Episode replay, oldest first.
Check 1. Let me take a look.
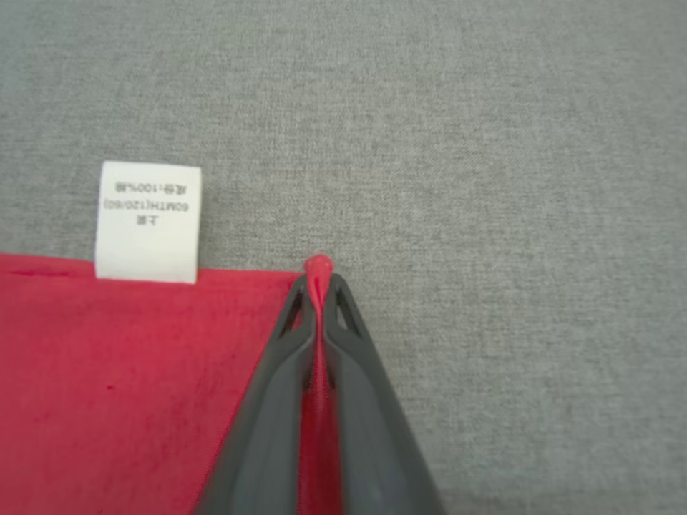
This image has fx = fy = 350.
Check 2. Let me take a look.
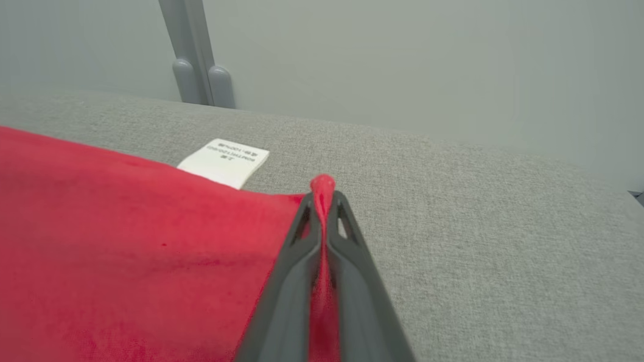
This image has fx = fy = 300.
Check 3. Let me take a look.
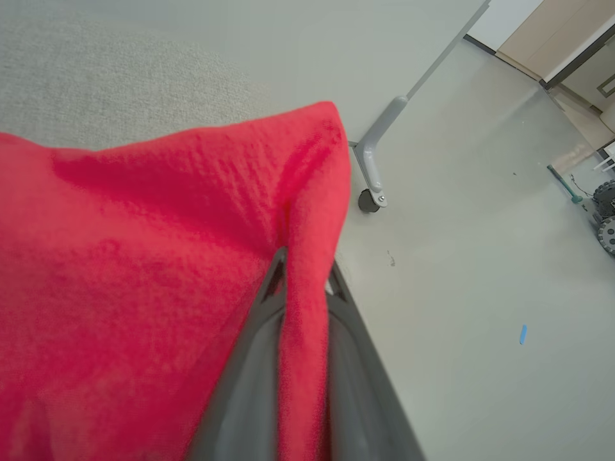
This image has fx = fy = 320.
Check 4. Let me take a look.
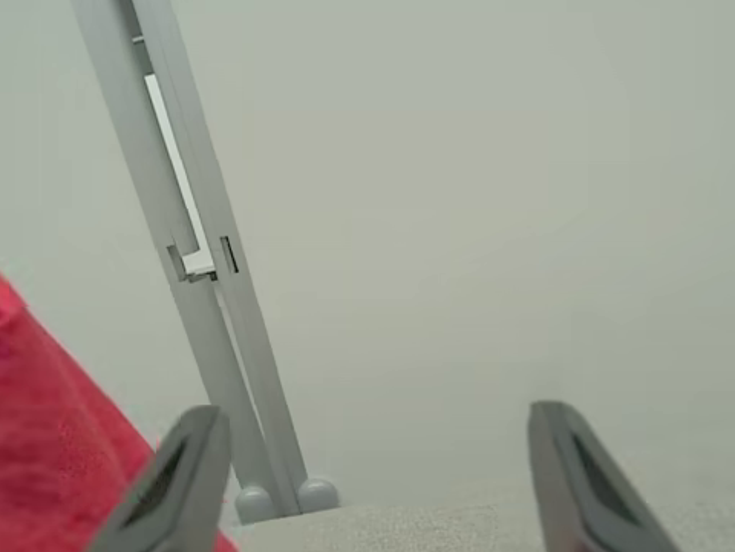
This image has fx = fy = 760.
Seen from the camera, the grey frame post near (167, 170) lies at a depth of 70 centimetres.
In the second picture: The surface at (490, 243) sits 20 centimetres from the camera.
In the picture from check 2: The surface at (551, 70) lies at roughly 48 centimetres from the camera.
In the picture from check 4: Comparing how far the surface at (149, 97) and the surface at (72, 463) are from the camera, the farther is the surface at (149, 97).
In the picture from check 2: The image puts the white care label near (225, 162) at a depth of 22 centimetres.
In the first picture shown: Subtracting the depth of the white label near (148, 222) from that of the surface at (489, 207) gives 3 centimetres.
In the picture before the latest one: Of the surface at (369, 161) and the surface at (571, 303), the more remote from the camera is the surface at (571, 303).
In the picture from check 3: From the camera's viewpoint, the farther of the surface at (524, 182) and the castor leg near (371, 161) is the surface at (524, 182).
